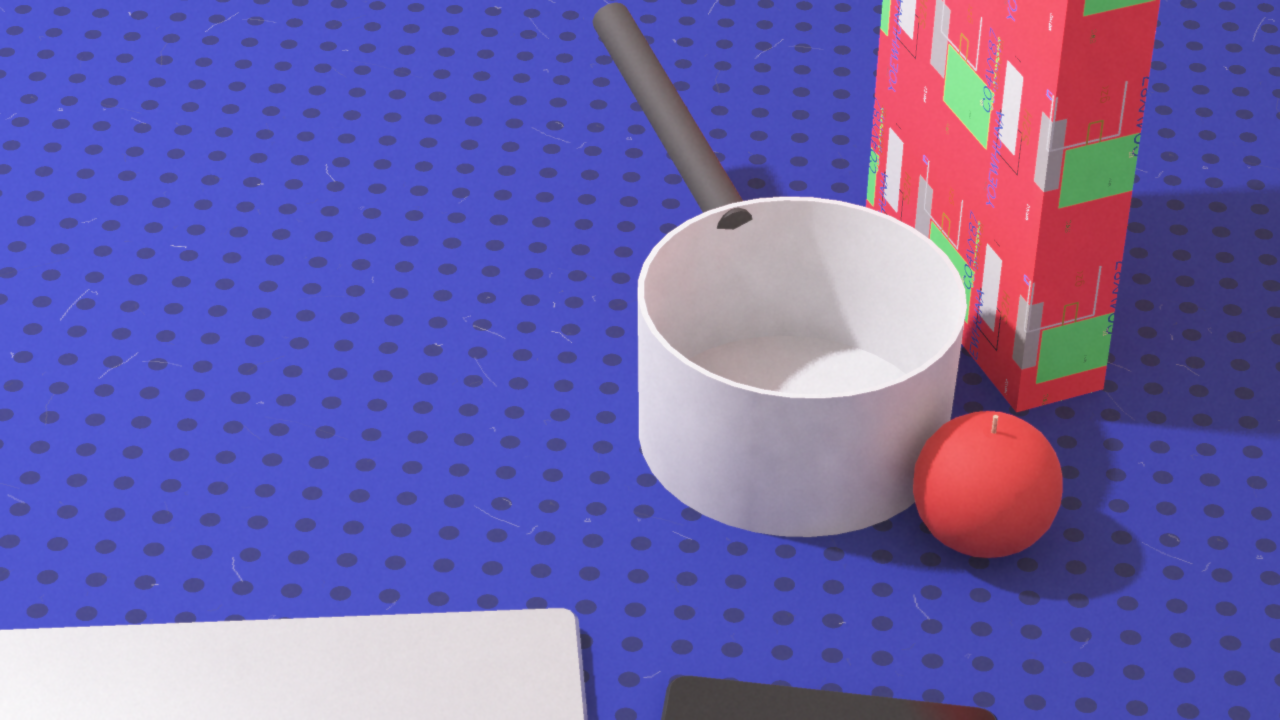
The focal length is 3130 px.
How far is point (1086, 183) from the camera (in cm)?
161.1
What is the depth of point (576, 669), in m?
1.519
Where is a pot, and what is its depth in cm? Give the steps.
Pixel: (786, 333)
Opposite edges: (639, 278), (934, 244)
Apparent size = sqrt((934 - 639)**2 + (278 - 244)**2) = 297 px
Real size ~ 15.9 cm
Distance = focal length * real size / apparent size = 3130 * 15.9 / 297 = 167.6 cm
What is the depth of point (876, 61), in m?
1.961
